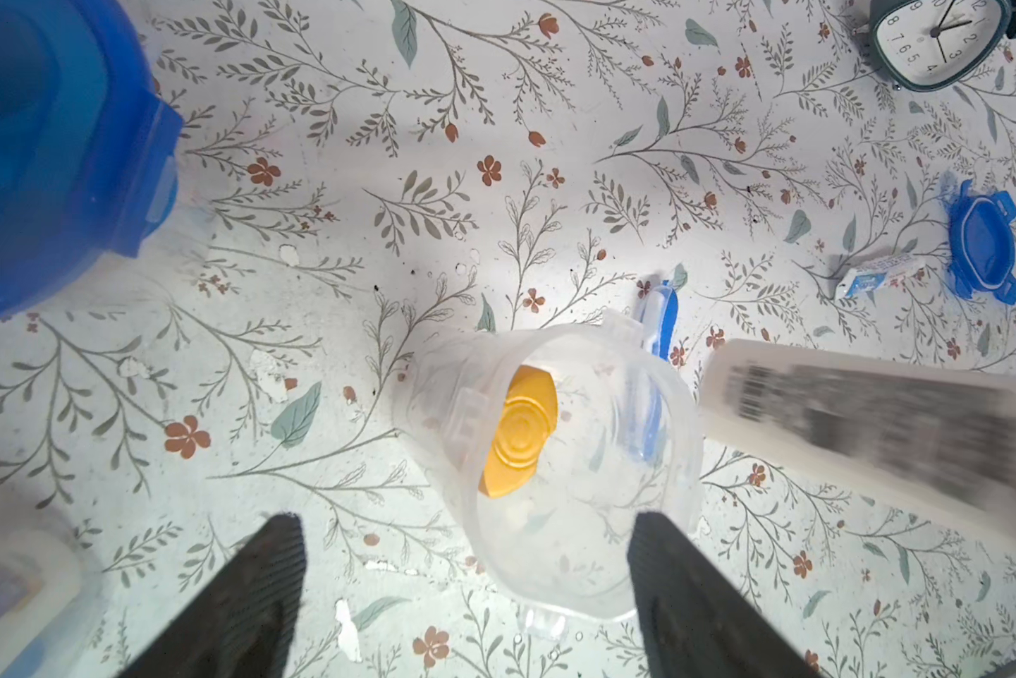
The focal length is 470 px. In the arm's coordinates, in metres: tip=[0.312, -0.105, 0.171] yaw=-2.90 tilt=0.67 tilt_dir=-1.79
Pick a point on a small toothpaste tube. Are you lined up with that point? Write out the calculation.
Small toothpaste tube: pixel (878, 276)
Where the gripper would land if lowered vertically: (376, 412)
Offset right in the image ~ 0.379 m
Offset up in the image ~ 0.079 m
Image right, in the arm's axes = (cos(yaw), sin(yaw)) = (cos(-2.90), sin(-2.90)) = (-0.971, -0.239)
Image up, in the arm's axes = (-sin(yaw), cos(yaw)) = (0.239, -0.971)
Move = offset right * image right + offset up * image up = 0.379 * (-0.971, -0.239) + 0.079 * (0.239, -0.971) = (-0.349, -0.167) m
Target = tip + move = (0.312, -0.105) + (-0.349, -0.167) = (-0.037, -0.272) m
Length of the move = sqrt((-0.349)**2 + (-0.167)**2) = 0.387 m
Lined up (within 0.02 m)? 0.387 >= 0.02, so no
